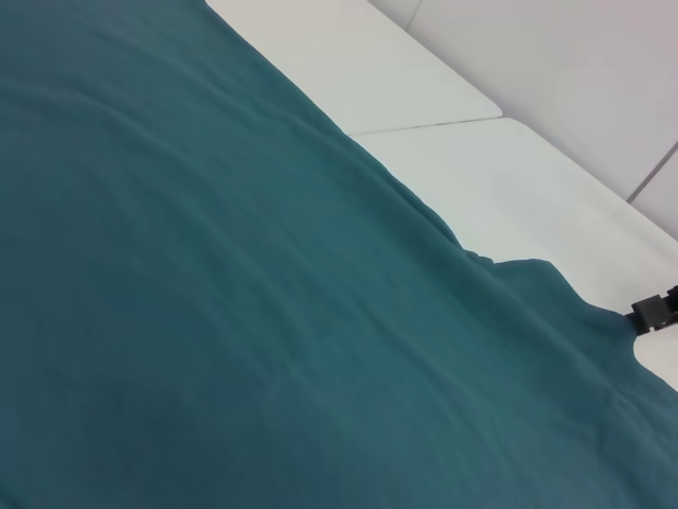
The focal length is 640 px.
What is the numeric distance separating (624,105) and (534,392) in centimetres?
45.7

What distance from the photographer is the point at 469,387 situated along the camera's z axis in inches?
15.13

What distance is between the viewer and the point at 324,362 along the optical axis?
0.348 m

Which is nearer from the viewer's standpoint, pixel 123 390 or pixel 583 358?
pixel 123 390

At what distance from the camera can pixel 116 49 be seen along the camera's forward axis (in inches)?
19.78

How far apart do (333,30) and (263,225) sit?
419 millimetres

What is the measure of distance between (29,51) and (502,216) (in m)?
0.400

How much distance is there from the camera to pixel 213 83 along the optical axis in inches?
20.80

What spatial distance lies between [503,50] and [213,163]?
50.1 centimetres

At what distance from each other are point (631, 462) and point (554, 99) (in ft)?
1.649

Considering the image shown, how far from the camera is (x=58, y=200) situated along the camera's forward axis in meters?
0.353

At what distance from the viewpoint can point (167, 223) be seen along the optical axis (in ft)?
1.237

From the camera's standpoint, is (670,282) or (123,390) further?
(670,282)

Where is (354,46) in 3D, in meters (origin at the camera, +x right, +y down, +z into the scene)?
(0.026, -0.245, 0.747)

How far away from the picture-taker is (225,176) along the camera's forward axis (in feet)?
1.435

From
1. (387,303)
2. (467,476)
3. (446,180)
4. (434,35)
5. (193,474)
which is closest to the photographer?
(193,474)

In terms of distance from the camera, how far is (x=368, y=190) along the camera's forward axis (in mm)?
500

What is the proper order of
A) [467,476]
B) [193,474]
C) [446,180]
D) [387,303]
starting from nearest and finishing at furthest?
[193,474] < [467,476] < [387,303] < [446,180]

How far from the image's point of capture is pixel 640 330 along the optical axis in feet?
1.674

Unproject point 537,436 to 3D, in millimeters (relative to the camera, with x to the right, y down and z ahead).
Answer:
(120, 104, 379)

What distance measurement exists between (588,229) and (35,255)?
0.514 m

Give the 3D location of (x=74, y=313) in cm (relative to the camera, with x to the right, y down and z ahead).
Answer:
(-12.0, 2.6, 30.3)
